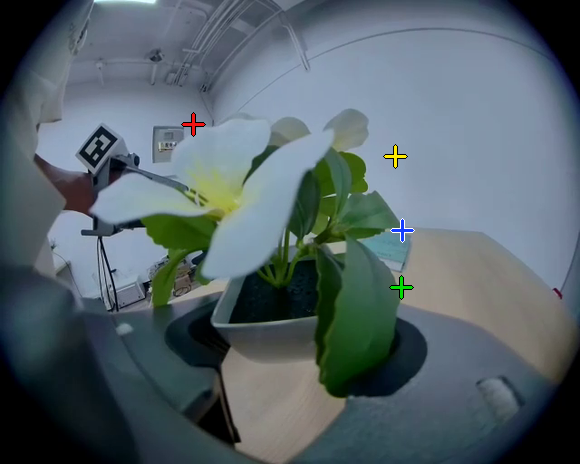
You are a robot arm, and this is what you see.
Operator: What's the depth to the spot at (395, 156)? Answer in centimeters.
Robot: Roughly 60.1 cm
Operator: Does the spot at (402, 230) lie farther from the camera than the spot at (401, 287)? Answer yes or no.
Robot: Yes
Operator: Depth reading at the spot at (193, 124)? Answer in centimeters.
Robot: Roughly 147.6 cm
